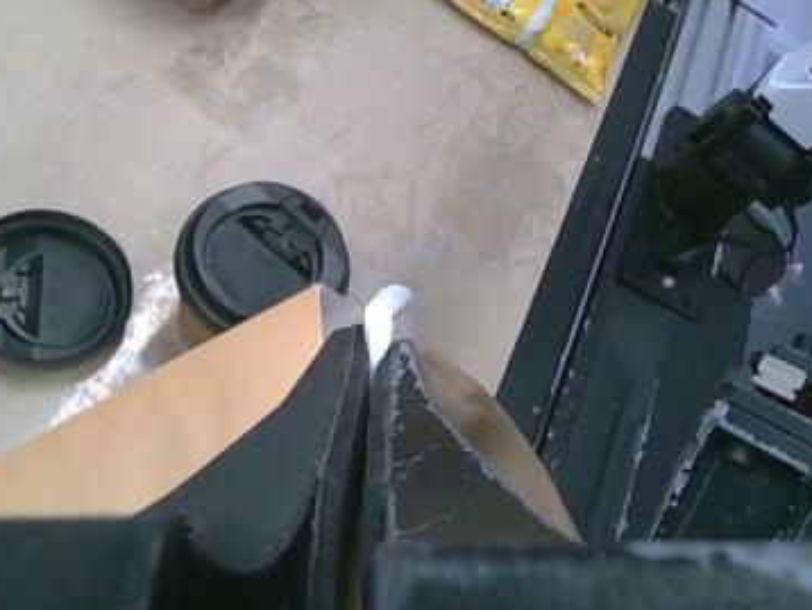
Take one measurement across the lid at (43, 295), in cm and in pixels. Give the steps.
Real size ≈ 8.8 cm
Endpoints: (43, 212), (43, 366)
Size in pixels = 366 − 212 = 154 px
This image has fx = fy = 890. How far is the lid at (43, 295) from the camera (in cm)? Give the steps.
Depth = focal length × real size ÷ size in pixels = 890 × 8.8 ÷ 154 = 50.9 cm
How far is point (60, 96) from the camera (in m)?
0.558
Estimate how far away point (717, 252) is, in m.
0.691
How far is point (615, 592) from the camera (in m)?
0.032
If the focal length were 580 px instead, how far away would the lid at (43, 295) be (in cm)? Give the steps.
Depth = focal length × real size ÷ size in pixels = 580 × 8.8 ÷ 154 = 33.1 cm
